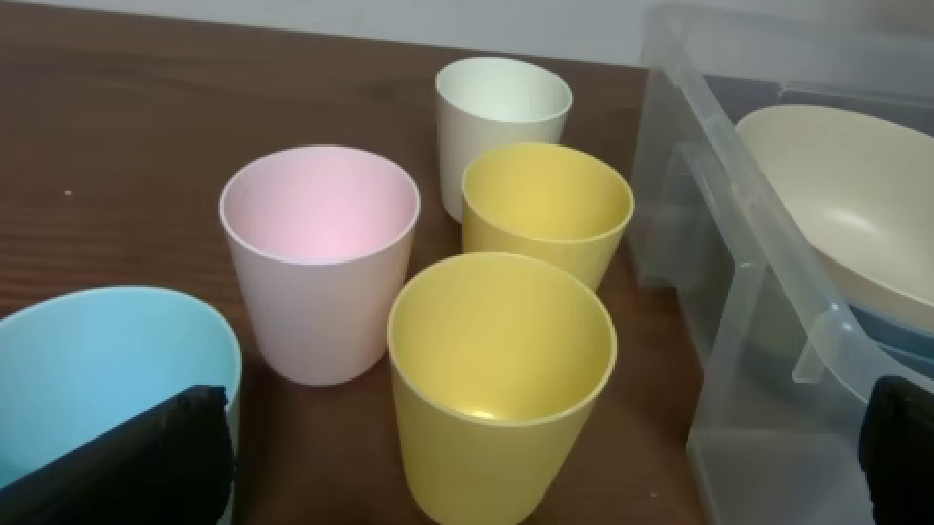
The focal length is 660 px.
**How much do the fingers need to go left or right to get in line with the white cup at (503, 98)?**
Left 1.8 cm.

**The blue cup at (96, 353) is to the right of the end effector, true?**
No.

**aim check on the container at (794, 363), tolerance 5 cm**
No.

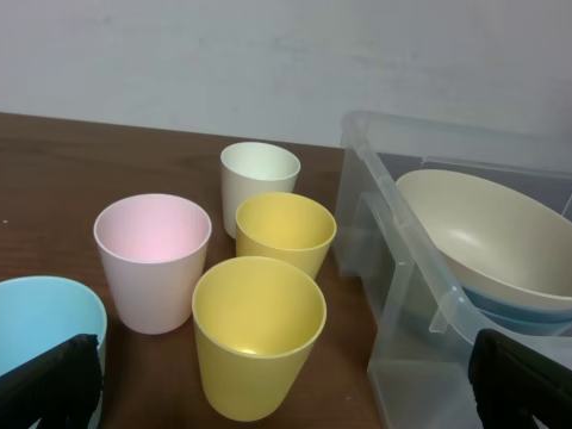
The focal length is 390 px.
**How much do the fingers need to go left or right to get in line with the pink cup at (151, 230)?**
Left 9.6 cm.

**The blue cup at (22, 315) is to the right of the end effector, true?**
No.

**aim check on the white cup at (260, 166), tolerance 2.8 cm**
No.

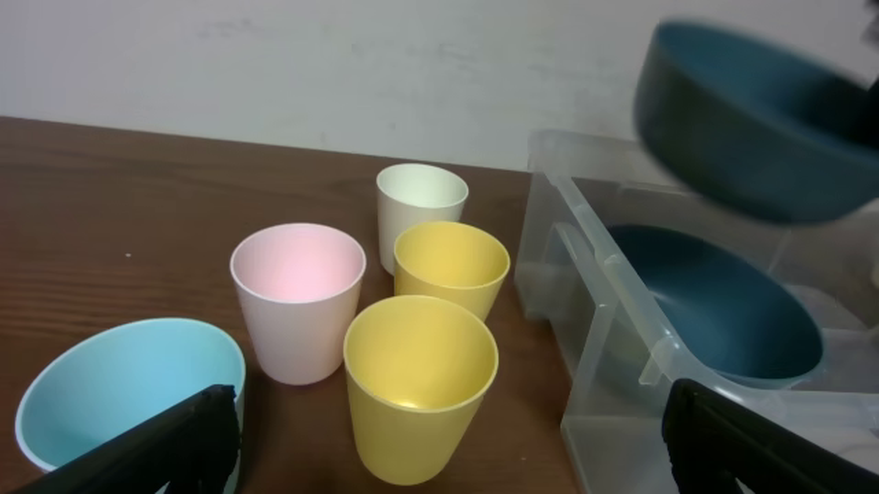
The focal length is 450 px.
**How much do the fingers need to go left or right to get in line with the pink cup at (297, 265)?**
Left 9.6 cm.

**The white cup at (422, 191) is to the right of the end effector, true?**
No.

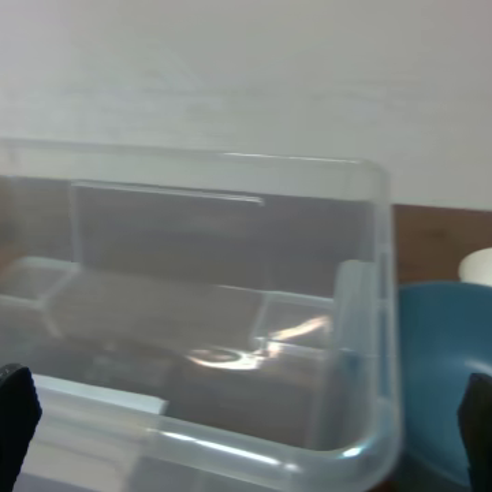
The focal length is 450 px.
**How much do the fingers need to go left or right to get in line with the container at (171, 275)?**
Left 7.1 cm.

